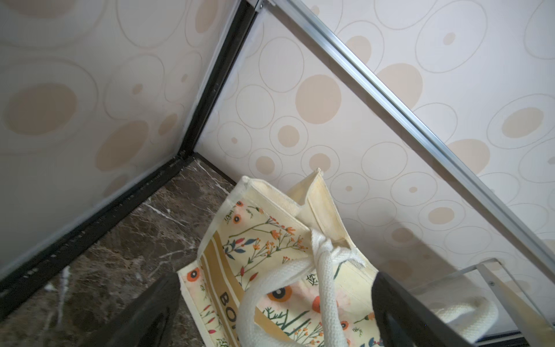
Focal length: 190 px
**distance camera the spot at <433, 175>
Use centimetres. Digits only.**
48.0

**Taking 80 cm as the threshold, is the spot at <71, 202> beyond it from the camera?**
No

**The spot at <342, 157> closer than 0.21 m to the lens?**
No

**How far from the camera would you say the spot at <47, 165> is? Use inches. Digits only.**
9.1

